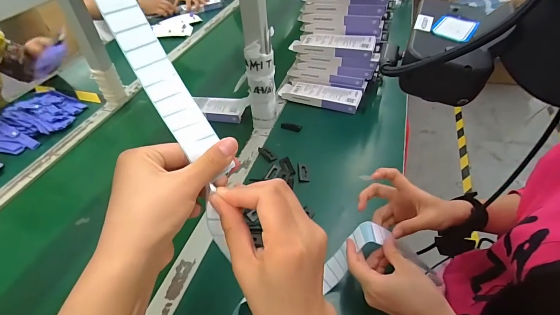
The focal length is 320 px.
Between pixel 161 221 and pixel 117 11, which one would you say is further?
pixel 117 11

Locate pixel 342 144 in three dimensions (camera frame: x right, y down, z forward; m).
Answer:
(0.140, -0.029, 0.704)

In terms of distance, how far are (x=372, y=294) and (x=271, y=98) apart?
0.464 meters

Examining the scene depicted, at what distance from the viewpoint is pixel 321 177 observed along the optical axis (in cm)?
63.0

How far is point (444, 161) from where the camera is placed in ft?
5.591

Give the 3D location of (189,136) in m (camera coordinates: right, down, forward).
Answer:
(-0.076, -0.018, 0.265)

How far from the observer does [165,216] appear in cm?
20.7

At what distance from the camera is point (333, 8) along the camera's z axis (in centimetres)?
77.8

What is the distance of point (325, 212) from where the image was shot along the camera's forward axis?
1.891 feet

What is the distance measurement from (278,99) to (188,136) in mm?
594

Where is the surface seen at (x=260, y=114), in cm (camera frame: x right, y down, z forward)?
(-4.5, -10.1, 73.5)

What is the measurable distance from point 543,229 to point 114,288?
0.441 metres

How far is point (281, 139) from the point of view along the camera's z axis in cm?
72.0

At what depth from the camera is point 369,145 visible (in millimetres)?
700

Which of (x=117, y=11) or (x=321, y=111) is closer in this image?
(x=117, y=11)

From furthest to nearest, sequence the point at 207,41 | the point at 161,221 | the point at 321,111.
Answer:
the point at 207,41
the point at 321,111
the point at 161,221

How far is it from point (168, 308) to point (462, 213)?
442mm

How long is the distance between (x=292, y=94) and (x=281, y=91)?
3.6cm

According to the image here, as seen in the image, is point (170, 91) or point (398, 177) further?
point (398, 177)

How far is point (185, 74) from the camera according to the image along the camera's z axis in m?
1.685

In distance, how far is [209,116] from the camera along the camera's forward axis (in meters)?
0.800

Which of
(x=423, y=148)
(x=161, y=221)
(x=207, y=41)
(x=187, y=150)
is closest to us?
(x=161, y=221)

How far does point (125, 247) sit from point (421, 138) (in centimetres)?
193.4
